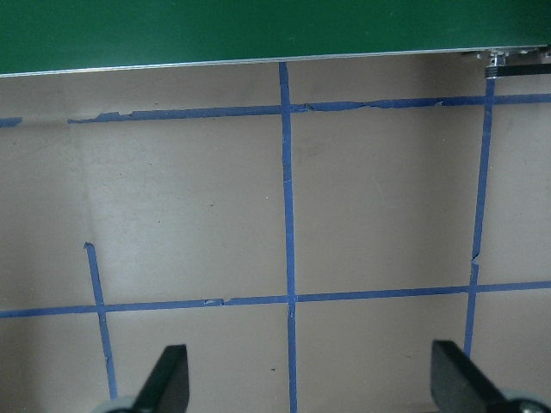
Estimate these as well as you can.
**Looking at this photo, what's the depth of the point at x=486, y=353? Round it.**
Relative to the camera, the point at x=486, y=353 sits at a depth of 22 inches.

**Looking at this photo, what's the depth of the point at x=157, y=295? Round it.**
Relative to the camera, the point at x=157, y=295 sits at a depth of 20 inches.

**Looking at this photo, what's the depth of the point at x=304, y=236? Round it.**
Relative to the camera, the point at x=304, y=236 sits at a depth of 20 inches.

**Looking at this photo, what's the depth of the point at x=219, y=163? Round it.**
Relative to the camera, the point at x=219, y=163 sits at a depth of 19 inches.

